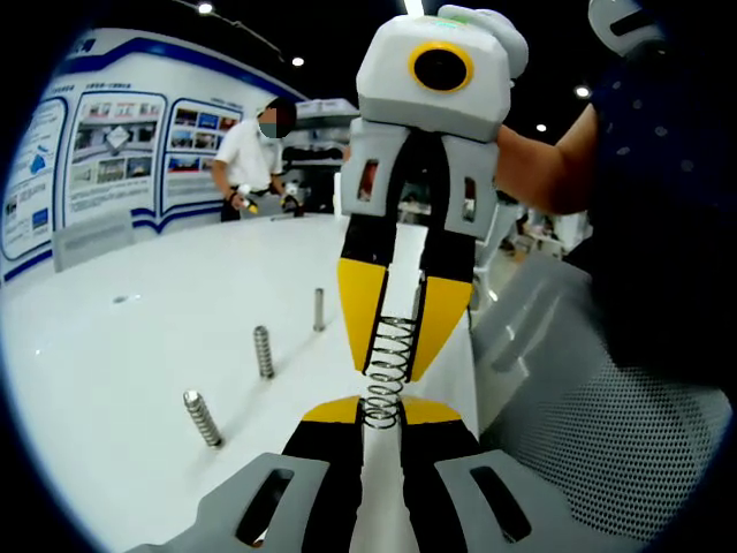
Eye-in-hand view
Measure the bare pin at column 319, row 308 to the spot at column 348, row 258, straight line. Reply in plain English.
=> Going straight from the bare pin at column 319, row 308 to the spot at column 348, row 258 covers 21.6 cm.
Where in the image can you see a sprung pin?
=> column 203, row 417
